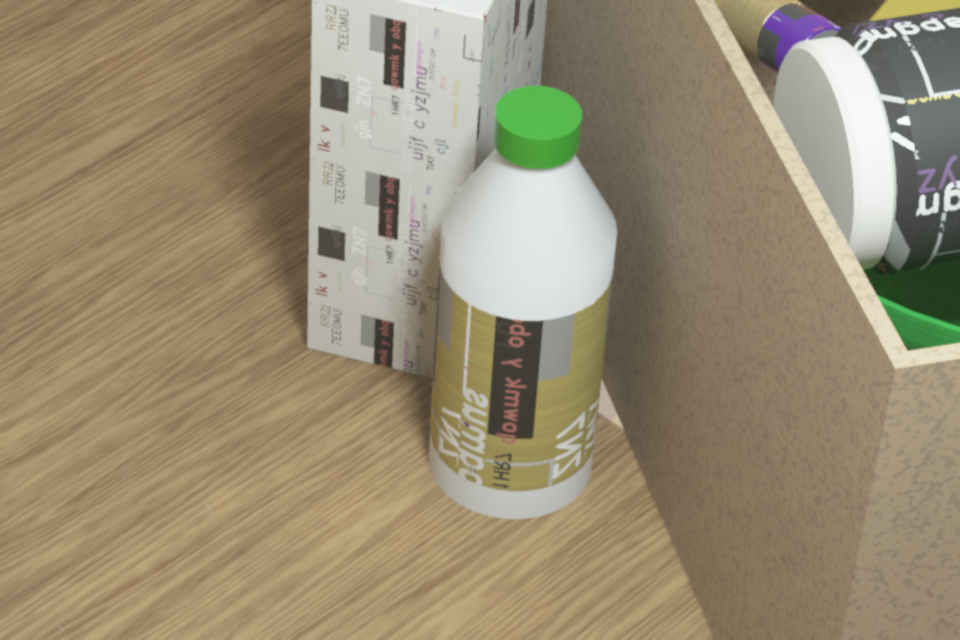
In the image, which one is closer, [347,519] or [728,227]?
[728,227]

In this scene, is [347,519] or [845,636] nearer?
[845,636]

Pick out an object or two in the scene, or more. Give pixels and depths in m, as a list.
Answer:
- jar [882, 135]: 0.955 m

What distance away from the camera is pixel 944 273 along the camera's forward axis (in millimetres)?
1114

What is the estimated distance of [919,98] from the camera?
956 mm

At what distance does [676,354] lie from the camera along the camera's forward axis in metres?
1.057

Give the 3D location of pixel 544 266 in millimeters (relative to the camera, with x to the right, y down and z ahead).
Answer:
(23, -19, 1022)

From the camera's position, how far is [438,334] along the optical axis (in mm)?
1071

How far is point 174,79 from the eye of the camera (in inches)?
50.80

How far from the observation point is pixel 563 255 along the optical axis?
1023 millimetres

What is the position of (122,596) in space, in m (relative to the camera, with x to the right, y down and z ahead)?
(-0.130, 0.101, 1.064)

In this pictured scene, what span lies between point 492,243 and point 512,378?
5.8cm

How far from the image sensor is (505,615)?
3.499ft

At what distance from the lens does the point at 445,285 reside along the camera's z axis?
3.442ft

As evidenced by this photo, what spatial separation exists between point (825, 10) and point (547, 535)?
0.310m

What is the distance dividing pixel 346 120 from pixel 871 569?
0.287 m

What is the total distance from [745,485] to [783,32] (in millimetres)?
168
